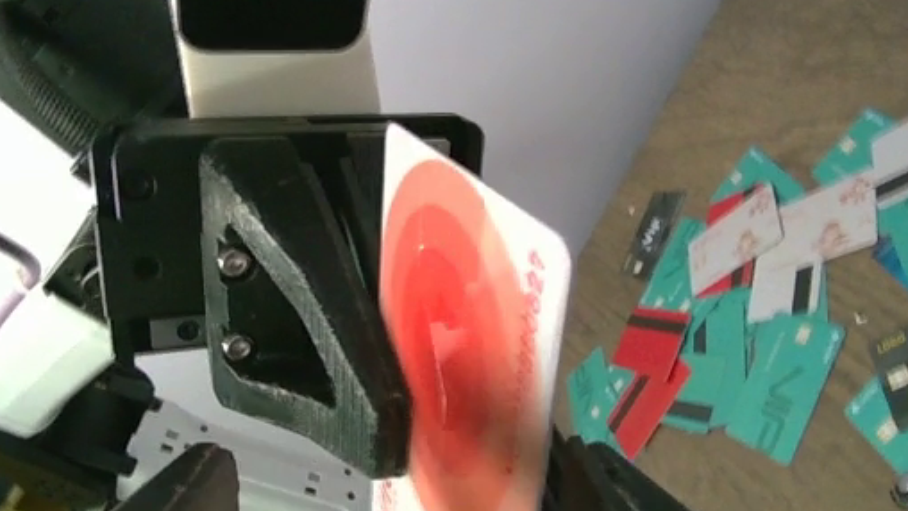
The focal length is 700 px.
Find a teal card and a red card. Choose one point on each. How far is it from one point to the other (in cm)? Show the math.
Teal card: at (794, 347), depth ≈ 42.4 cm
Red card: at (644, 404), depth ≈ 53.7 cm
Offset across the image ≈ 8.1 cm
Depth offset = 53.7 − 42.4 = 11.3 cm
Distance = √(offset across the image² + depth offset²) = √(8.1² + 11.3²) = 13.9 cm
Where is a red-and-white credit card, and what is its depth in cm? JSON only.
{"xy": [472, 270], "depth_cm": 8.1}
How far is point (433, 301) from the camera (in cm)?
9.3
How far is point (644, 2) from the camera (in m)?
0.740
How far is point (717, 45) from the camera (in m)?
0.658
